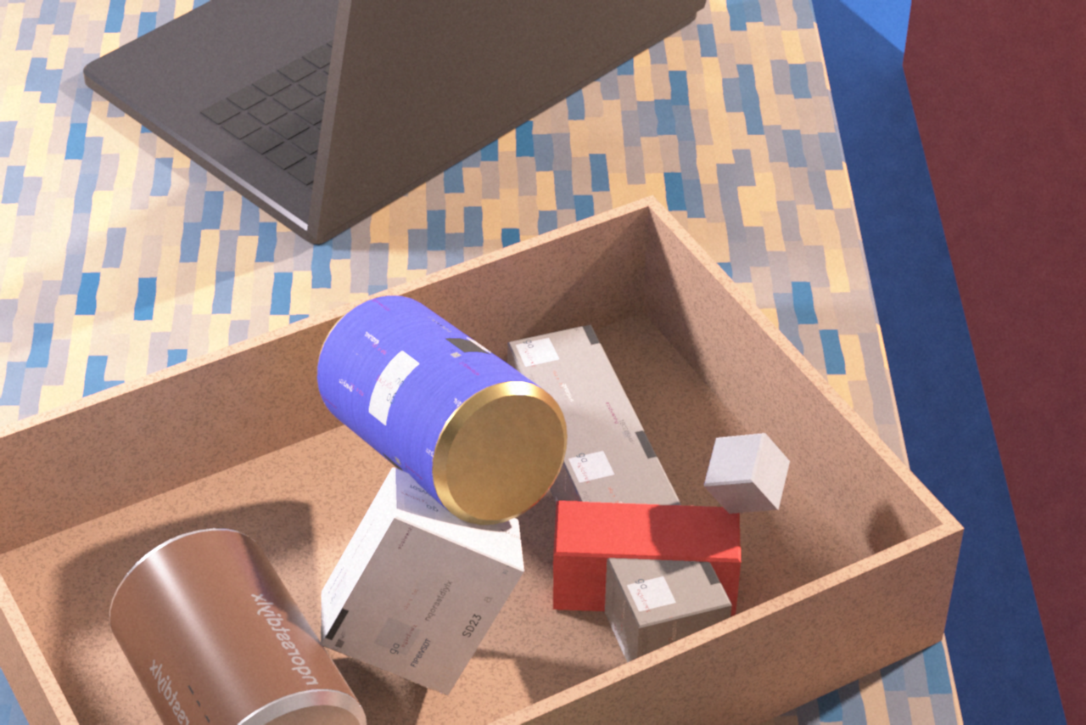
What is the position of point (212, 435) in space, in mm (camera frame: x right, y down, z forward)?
(-158, 35, 1116)

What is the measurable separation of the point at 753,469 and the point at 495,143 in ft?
1.184

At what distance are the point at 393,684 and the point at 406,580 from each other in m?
0.071

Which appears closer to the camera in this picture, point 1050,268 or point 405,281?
point 405,281

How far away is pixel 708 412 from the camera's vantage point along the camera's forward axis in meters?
1.167

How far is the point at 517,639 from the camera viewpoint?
105.9 centimetres

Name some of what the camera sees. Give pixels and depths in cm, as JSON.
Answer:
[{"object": "block", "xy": [638, 539], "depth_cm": 105.1}, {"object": "laptop", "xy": [379, 93], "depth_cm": 119.4}]

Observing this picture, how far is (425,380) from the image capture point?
3.293 feet

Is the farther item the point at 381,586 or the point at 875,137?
the point at 875,137

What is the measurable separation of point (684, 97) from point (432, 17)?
229 millimetres

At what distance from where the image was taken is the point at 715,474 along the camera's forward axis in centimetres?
104.6

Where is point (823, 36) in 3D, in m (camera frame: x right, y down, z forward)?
(0.360, -0.418, 2.999)

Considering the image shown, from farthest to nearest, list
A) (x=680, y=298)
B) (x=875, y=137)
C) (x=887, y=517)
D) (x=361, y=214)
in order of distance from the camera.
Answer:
(x=875, y=137)
(x=361, y=214)
(x=680, y=298)
(x=887, y=517)

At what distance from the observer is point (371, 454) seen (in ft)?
3.751

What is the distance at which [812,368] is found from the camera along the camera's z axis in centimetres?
108.6

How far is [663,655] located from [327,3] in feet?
1.926

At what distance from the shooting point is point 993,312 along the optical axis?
246.8cm

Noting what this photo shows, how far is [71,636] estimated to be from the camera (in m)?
1.058
